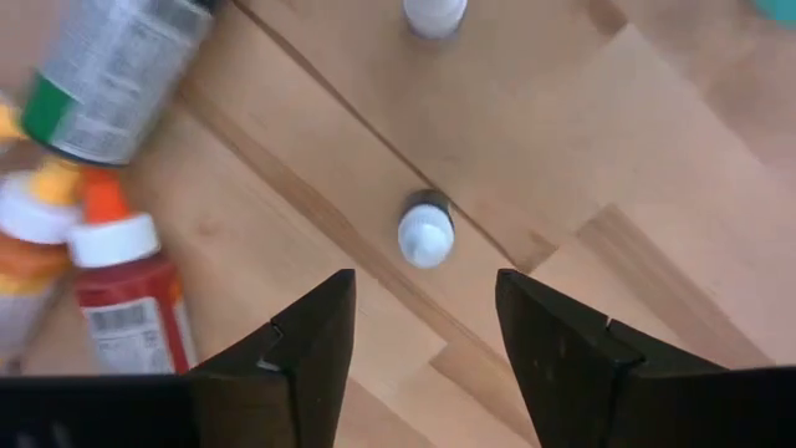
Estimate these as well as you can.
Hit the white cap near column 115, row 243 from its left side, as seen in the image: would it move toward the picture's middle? Yes.
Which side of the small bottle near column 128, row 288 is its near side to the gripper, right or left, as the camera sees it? Right.
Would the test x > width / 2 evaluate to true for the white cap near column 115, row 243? No.
